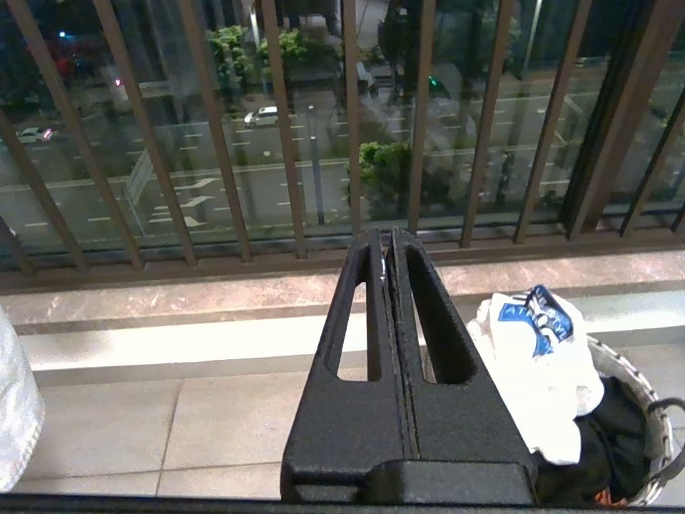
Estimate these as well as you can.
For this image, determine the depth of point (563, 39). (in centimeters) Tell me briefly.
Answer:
The camera sees point (563, 39) at a depth of 80.1 centimeters.
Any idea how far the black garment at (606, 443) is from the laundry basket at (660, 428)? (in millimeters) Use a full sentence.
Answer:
A string stretched from the black garment at (606, 443) to the laundry basket at (660, 428) would measure 88 millimeters.
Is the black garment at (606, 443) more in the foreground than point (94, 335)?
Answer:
Yes.
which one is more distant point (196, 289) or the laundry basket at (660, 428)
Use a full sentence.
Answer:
Of point (196, 289) and the laundry basket at (660, 428), the more remote from the camera is point (196, 289).
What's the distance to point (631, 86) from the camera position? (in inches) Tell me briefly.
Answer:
Measured from the camera, point (631, 86) is 33.4 inches away.
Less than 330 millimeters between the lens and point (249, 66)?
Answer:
No.
